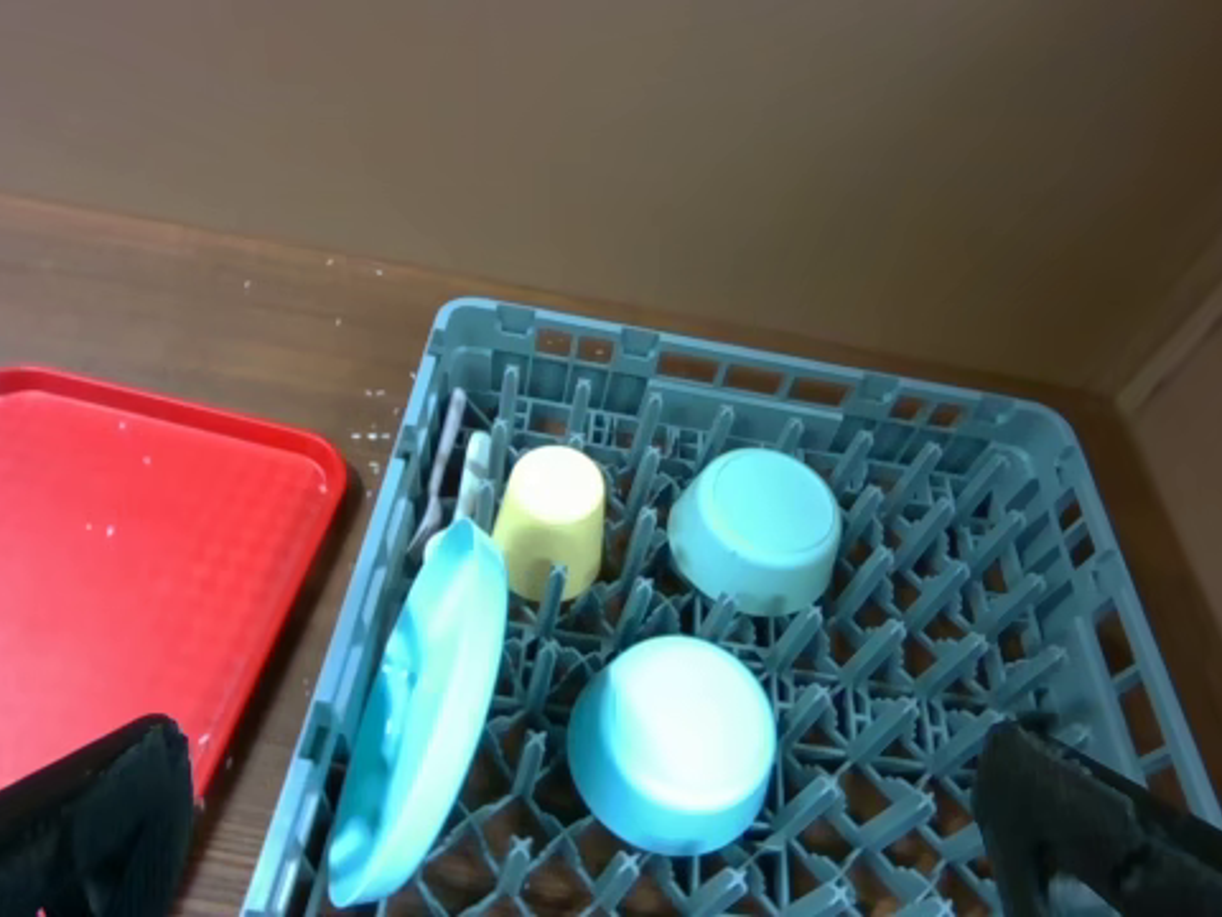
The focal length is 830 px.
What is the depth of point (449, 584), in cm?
43.7
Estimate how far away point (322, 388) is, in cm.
67.0
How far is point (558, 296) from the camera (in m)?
0.785
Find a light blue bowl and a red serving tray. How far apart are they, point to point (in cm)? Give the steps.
Light blue bowl: at (673, 742), depth ≈ 42.4 cm
Red serving tray: at (39, 587), depth ≈ 52.5 cm
Gap in the image plane ≈ 40.0 cm
Depth gap = 52.5 − 42.4 = 10.1 cm
Distance = √(gap in the image plane² + depth gap²) = √(40.0² + 10.1²) = 41.3 cm
